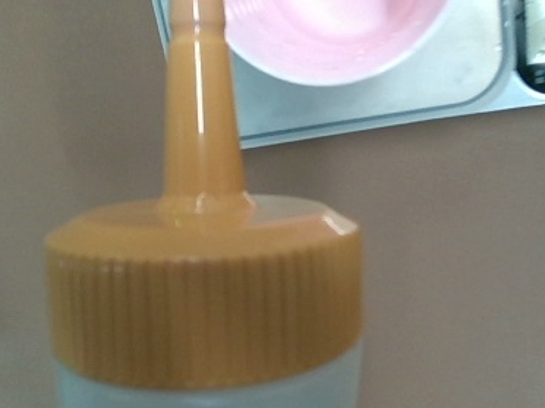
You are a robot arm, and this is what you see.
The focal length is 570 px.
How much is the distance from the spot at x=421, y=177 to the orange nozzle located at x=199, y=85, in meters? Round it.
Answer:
0.18 m
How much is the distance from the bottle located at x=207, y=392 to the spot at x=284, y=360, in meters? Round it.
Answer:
0.01 m
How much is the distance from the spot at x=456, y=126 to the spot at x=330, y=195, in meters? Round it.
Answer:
0.07 m
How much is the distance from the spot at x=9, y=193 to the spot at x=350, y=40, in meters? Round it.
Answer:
0.22 m
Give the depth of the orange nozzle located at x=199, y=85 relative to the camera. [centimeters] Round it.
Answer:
14 cm
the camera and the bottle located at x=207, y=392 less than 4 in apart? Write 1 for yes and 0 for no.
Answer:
1
